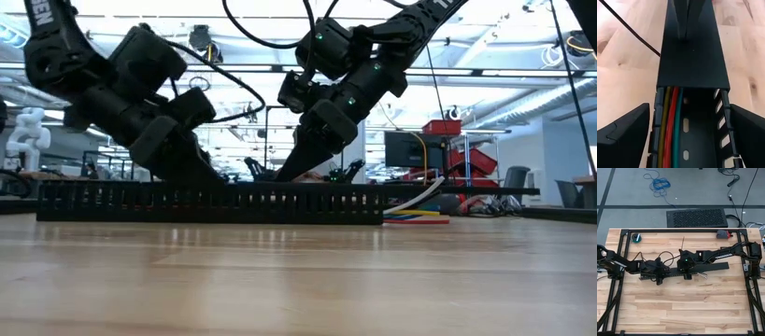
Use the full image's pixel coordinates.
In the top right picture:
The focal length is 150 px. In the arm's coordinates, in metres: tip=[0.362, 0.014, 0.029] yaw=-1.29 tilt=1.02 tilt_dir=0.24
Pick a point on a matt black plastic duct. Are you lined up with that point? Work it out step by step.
Matt black plastic duct: pixel (691, 61)
Going straight down, the gripper lands at: (688, 121)
Error right in the image ≈ 0.002 m
Error up in the image ≈ 0.039 m
Image right, in the arm's axes = (cos(yaw), sin(yaw)) = (cos(-1.29), sin(-1.29)) = (0.277, -0.961)
Image up, in the arm's axes = (-sin(yaw), cos(yaw)) = (0.961, 0.277)
Move = error right * image right + error up * image up = 0.002 * (0.277, -0.961) + 0.039 * (0.961, 0.277) = (0.038, 0.009) m
Goal = tip + move = (0.362, 0.014) + (0.038, 0.009) = (0.400, 0.023) m
Length of the move = sqrt(0.038^2 + 0.009^2) = 0.039 m
Lined up (within 0.02 m)? 0.039 >= 0.02, so no
